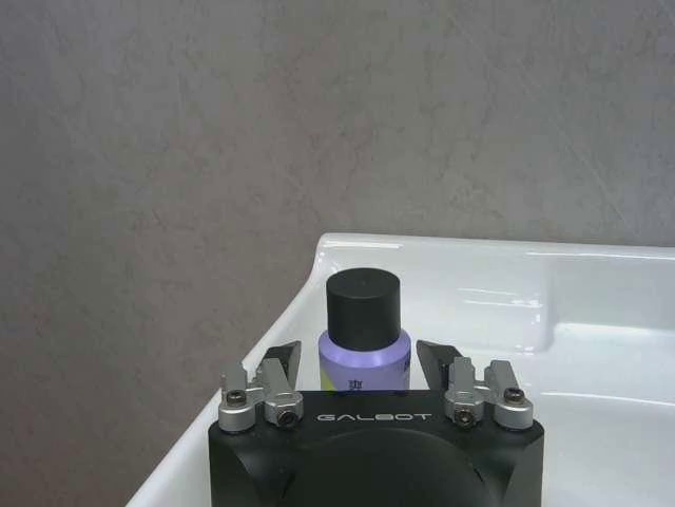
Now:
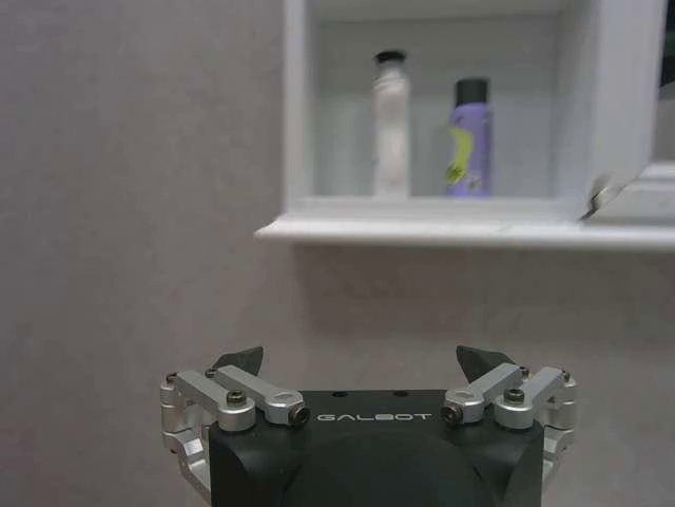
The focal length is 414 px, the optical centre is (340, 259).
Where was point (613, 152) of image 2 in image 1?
out of view
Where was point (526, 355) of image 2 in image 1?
out of view
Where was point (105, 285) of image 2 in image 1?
out of view
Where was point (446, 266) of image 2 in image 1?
out of view
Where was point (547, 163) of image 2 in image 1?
out of view
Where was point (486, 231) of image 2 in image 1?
out of view
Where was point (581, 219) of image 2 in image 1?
out of view
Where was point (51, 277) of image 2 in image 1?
out of view
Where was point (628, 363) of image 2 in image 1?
out of view
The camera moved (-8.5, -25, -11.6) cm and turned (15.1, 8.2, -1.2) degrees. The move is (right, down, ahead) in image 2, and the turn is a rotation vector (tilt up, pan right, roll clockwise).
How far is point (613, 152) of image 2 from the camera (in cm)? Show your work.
In image 1: out of view, so can't triangulate
Estimated depth ≈ 34.9 cm
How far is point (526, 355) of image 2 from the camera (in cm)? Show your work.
In image 1: out of view, so can't triangulate
Estimated depth ≈ 48.1 cm
